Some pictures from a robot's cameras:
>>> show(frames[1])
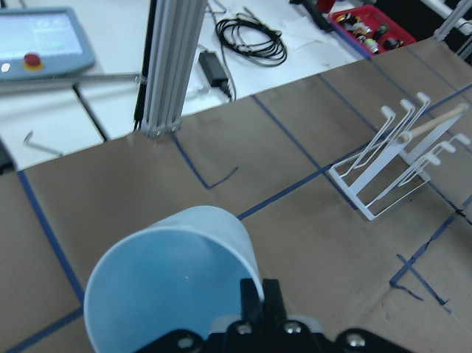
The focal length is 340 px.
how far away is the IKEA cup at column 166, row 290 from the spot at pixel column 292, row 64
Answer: Approx. 0.955 meters
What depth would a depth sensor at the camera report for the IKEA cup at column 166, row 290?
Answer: Approx. 0.200 meters
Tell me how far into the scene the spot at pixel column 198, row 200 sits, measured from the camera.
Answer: Approx. 0.578 meters
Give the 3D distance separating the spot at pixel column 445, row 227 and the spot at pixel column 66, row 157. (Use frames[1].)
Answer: Approx. 0.744 meters
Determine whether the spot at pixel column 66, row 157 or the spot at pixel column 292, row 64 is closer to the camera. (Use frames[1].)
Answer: The spot at pixel column 66, row 157
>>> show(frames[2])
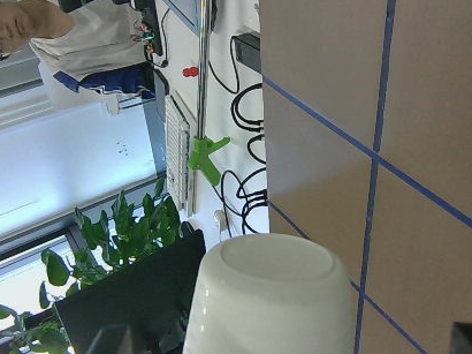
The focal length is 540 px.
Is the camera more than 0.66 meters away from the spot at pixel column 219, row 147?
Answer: Yes
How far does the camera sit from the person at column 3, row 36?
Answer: Approx. 1.407 meters
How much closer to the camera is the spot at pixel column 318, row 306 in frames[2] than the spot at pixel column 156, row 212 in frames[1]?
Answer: 0.352 meters
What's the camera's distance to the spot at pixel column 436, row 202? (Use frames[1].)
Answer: Approx. 0.758 meters
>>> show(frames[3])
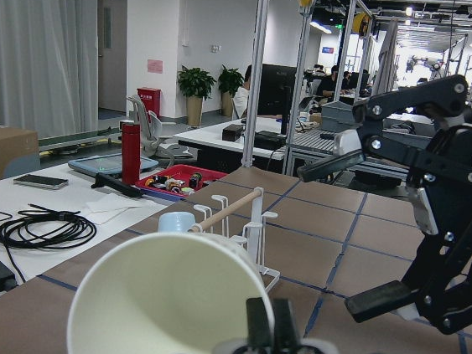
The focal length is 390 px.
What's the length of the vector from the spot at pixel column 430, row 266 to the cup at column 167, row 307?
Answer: Approx. 0.151 meters
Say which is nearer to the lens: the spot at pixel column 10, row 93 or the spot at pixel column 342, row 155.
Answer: The spot at pixel column 342, row 155
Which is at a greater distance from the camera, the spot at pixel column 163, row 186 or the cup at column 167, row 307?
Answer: The spot at pixel column 163, row 186
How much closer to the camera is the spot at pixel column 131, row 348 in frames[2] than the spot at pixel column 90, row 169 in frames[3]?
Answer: 1.305 meters
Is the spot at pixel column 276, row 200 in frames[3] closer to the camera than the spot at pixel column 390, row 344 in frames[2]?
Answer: No
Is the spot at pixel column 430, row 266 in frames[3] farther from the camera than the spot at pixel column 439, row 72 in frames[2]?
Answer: No
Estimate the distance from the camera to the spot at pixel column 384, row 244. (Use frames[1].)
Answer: Approx. 0.643 meters
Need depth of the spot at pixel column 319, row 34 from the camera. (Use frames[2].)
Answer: Approx. 0.612 meters
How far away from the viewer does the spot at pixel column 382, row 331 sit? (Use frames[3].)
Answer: Approx. 0.645 meters
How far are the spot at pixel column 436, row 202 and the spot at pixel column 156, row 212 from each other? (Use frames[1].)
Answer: Approx. 0.608 meters
